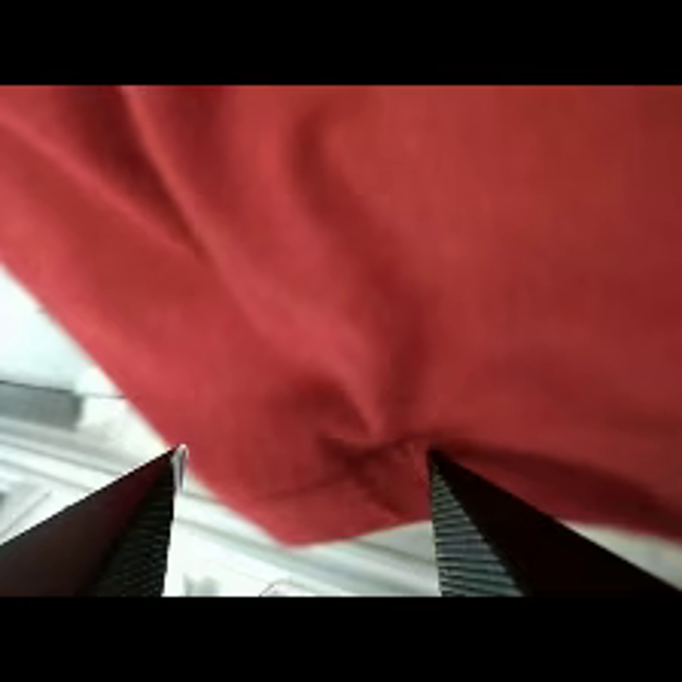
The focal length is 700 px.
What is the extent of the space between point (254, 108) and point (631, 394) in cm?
11.5

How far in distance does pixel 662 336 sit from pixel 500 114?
59mm

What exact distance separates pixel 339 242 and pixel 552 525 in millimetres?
89

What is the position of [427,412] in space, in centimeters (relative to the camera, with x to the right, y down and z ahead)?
(3.8, 1.0, 20.4)

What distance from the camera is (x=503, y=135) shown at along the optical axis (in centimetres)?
14.5

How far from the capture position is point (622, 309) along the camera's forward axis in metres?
0.152

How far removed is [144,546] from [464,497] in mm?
77

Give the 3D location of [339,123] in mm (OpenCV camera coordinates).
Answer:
(10, -61, 166)

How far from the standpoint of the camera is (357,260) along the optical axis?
7.34 inches

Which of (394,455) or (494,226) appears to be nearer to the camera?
(494,226)

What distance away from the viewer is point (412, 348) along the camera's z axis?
0.632ft

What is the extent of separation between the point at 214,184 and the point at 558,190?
94 millimetres

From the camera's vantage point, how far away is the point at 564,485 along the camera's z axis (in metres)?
0.192

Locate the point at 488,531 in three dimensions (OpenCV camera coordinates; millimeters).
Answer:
(41, 33, 150)

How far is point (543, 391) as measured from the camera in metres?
0.177

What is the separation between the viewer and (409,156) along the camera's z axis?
161 millimetres

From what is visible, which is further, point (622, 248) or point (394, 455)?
point (394, 455)

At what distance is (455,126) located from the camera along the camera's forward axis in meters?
0.150

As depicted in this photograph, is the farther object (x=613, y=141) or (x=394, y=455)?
(x=394, y=455)

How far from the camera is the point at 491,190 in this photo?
15.4 centimetres
